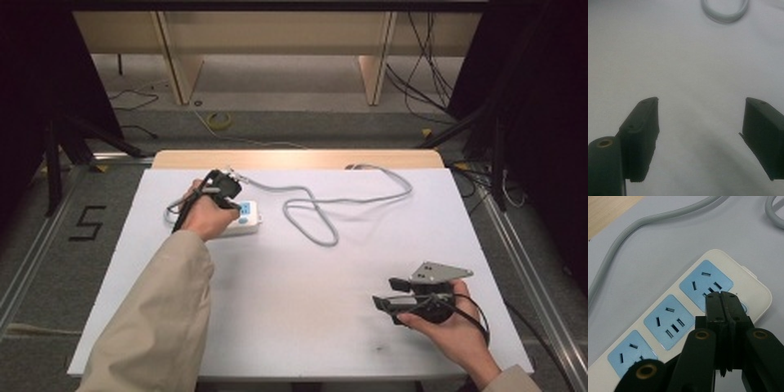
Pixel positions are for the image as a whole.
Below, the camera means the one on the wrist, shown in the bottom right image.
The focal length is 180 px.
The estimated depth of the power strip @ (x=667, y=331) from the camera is 14.7 centimeters.
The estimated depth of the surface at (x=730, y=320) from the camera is 7.9 centimeters.
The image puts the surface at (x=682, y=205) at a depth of 21.5 centimeters.
